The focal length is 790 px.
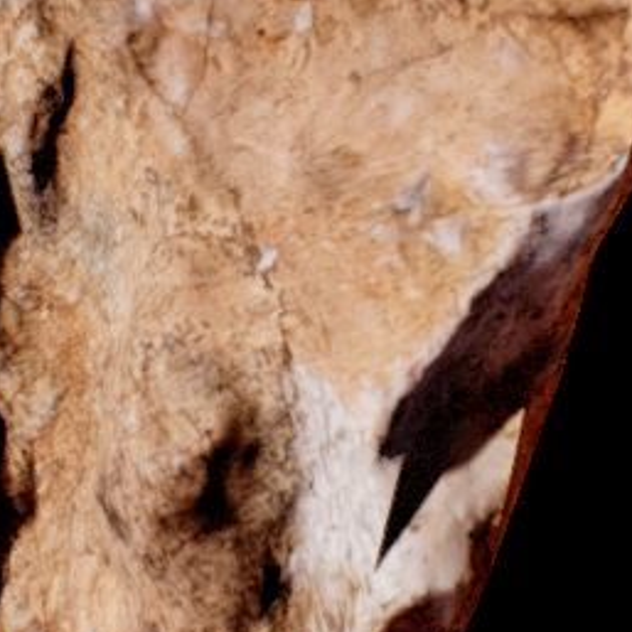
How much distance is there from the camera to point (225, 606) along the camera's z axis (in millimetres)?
12792

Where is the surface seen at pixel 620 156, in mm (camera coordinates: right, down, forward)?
(4674, -2460, 12268)

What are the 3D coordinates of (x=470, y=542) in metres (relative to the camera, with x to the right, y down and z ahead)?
(2.13, 3.14, 11.01)

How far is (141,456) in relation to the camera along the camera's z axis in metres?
13.0

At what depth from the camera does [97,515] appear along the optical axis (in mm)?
15319

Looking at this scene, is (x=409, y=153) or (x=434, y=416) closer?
(x=434, y=416)

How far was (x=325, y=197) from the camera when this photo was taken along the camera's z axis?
13.3 meters

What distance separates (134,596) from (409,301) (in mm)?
7259

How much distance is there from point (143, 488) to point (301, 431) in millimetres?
2816

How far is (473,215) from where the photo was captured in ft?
41.1

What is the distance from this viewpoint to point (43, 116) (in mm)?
16864

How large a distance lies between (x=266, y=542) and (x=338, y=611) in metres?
1.70

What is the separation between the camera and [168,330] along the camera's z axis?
13.3 meters

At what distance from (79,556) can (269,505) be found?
213 inches

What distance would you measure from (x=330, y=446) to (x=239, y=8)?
982 centimetres

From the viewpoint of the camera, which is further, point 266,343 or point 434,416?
point 266,343

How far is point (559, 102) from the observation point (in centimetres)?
1324

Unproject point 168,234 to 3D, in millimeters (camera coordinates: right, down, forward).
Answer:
(-2661, -1446, 13979)

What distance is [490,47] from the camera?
14287 mm

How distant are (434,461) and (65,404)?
8.64m
